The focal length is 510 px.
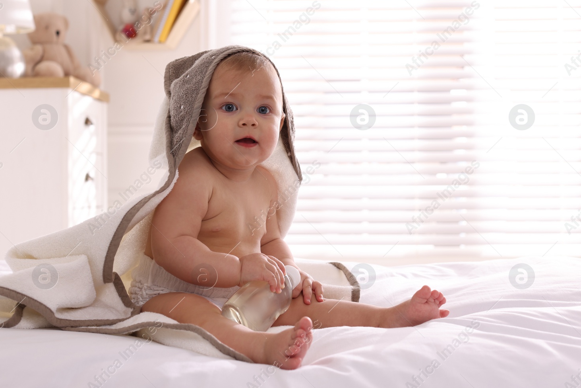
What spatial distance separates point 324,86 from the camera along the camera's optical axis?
2.64 meters

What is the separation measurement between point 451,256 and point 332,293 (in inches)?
68.7

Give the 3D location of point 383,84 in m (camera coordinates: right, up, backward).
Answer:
(0.48, 0.57, -2.64)

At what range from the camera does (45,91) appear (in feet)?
6.83

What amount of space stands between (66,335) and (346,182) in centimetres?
205

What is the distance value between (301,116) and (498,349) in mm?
2155

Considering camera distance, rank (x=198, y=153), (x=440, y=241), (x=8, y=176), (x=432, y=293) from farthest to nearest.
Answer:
(x=440, y=241)
(x=8, y=176)
(x=198, y=153)
(x=432, y=293)

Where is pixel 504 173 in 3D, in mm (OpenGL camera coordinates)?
(1091, 103, -2605)

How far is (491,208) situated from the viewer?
2556 mm

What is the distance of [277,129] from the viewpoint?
986 mm

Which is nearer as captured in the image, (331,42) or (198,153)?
(198,153)

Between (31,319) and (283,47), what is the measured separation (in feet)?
7.13

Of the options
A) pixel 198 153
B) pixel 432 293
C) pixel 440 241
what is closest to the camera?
pixel 432 293

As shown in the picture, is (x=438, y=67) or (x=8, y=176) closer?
(x=8, y=176)

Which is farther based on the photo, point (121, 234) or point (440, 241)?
point (440, 241)

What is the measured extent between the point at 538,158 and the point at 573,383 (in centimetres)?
228

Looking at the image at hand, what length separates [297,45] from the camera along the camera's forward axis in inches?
104

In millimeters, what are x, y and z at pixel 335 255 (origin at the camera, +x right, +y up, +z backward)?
(228, -314, -2583)

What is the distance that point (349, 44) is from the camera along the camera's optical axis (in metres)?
2.64

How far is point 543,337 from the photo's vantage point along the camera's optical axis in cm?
63

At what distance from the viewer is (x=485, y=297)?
0.86m

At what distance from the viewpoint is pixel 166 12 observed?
2.50m

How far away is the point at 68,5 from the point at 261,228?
206cm
